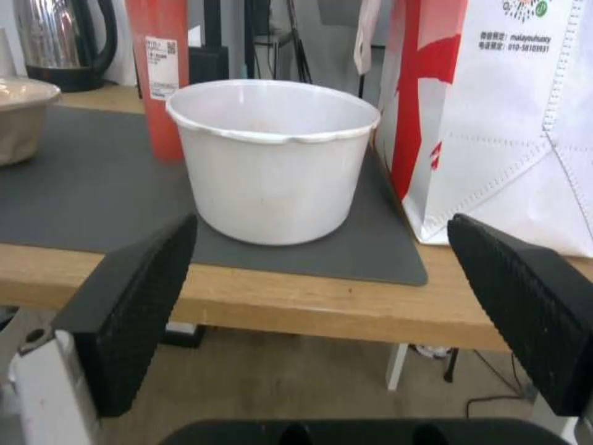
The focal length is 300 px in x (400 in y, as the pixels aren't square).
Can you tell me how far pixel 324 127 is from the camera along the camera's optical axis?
1.392 ft

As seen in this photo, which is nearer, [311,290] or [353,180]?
[311,290]

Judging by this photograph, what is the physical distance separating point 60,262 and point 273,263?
189mm

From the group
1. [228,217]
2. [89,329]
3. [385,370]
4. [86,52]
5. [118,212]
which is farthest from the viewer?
[385,370]

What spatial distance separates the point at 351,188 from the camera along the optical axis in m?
0.317

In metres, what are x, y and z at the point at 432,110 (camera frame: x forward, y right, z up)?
(0.296, 0.133, 0.081)

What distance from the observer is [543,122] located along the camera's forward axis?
28.2 centimetres

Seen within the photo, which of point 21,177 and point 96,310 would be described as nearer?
point 96,310

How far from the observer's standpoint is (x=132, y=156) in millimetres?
453

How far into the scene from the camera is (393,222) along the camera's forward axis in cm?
35.9

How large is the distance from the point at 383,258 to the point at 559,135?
0.186 m

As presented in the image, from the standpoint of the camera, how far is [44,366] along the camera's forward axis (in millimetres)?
58

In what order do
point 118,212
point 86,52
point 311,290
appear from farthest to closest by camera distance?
point 86,52, point 118,212, point 311,290

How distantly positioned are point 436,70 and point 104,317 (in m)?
0.309

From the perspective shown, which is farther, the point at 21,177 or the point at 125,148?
the point at 125,148

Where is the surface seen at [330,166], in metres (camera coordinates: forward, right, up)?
(0.272, 0.030, 0.036)

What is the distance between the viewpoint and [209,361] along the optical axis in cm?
123.4

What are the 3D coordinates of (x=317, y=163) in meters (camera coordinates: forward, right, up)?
(0.263, 0.018, 0.037)

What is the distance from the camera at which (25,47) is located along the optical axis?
69.6 centimetres

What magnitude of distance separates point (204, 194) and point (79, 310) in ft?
0.770

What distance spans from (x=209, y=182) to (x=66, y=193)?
0.205 meters

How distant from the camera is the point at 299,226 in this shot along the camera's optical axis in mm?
291

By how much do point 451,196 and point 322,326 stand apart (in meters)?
0.174
